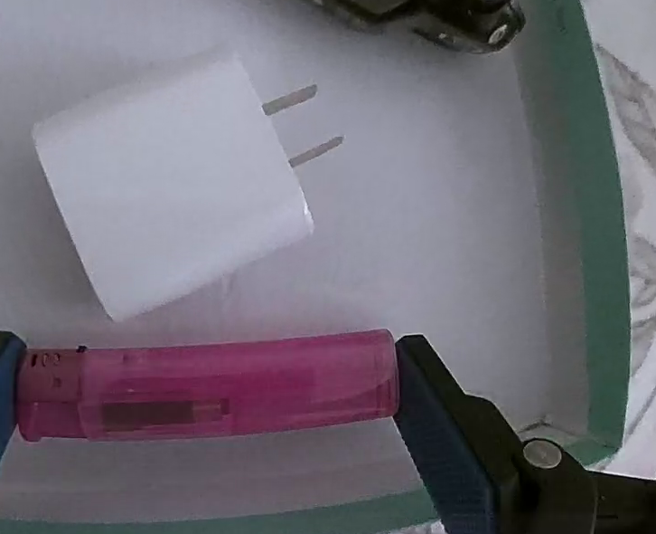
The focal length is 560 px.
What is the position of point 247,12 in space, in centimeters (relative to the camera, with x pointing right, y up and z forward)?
(-1.8, 6.3, 12.6)

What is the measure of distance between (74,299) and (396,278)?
76mm

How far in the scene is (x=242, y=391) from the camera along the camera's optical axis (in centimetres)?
10.8

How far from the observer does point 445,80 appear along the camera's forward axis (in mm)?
139

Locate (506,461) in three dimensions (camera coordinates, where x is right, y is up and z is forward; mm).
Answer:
(29, -31, 82)

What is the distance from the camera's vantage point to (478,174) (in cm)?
14.1

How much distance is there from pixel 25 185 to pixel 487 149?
0.117 meters

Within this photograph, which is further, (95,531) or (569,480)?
(95,531)

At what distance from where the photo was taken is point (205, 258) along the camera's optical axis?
0.098 metres

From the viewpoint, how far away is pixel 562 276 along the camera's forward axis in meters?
0.142

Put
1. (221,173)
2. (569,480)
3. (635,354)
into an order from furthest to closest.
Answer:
(635,354)
(221,173)
(569,480)

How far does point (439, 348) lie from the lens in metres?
0.139

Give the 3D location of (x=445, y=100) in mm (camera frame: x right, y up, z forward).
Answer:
(32, 42, 139)

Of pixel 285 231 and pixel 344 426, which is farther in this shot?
pixel 344 426

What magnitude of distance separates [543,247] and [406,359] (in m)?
0.059

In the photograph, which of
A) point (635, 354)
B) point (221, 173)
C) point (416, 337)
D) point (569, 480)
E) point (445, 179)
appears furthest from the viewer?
point (635, 354)

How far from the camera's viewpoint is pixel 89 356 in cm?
10.6

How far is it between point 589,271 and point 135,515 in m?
0.126

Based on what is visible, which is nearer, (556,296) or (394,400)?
(394,400)

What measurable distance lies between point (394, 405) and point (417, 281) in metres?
0.034

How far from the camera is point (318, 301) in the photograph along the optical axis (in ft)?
0.429

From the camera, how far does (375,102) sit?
134mm

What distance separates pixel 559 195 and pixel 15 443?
5.95 inches
